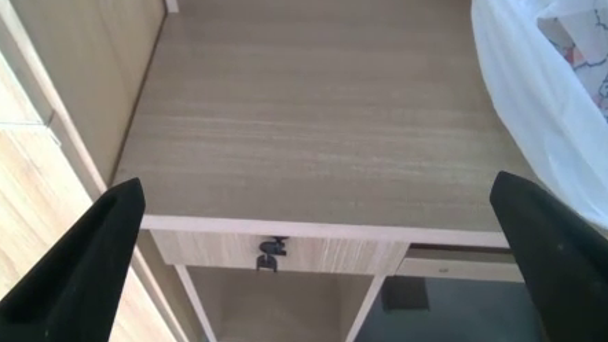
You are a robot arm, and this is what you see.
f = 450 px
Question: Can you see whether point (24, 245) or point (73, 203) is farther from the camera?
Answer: The more distant is point (24, 245).

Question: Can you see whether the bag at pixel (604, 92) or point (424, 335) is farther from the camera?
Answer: The more distant is point (424, 335).

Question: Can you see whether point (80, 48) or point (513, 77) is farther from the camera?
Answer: The more distant is point (513, 77).

